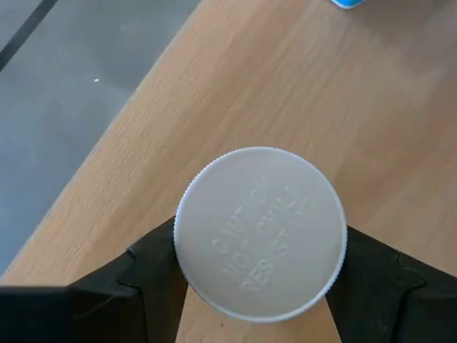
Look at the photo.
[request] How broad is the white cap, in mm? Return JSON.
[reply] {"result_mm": 43}
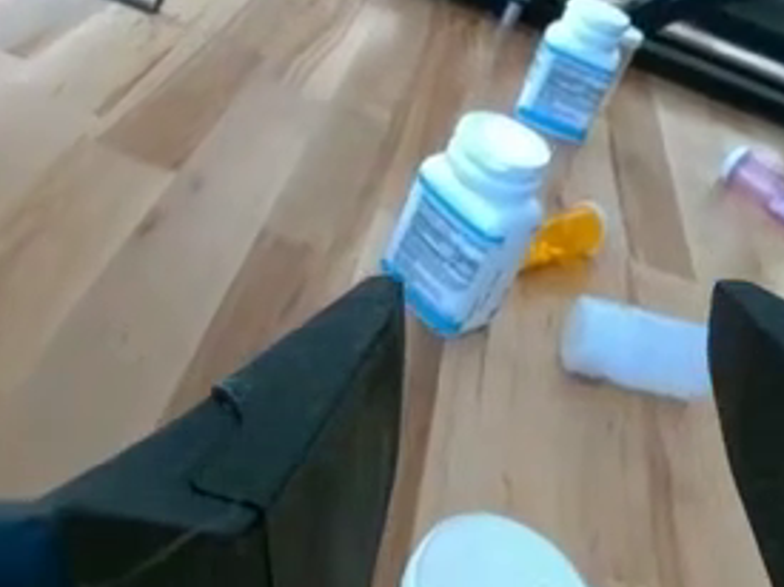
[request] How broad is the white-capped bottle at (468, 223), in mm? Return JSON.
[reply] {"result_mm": 52}
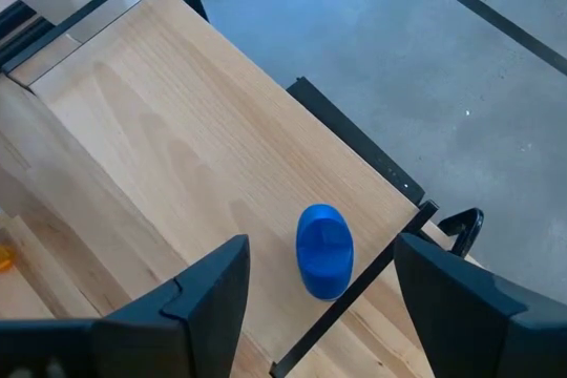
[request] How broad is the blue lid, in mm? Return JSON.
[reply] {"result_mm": 39}
